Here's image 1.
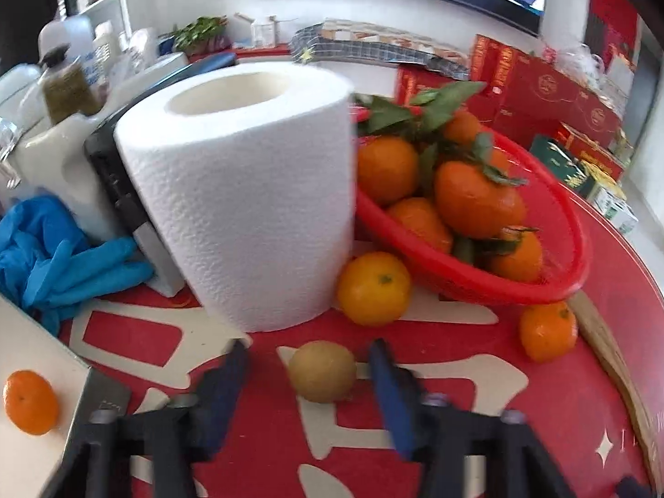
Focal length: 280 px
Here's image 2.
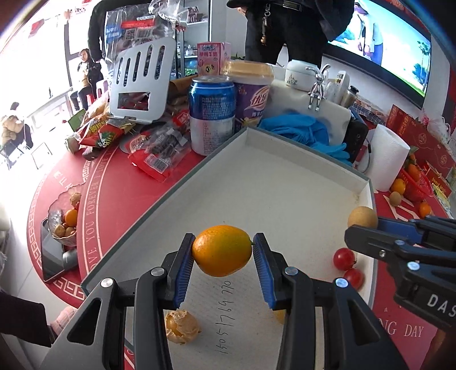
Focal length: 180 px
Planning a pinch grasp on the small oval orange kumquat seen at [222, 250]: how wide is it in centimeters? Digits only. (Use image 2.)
3.6

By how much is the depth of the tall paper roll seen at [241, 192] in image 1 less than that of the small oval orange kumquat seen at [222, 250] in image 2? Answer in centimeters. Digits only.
2.6

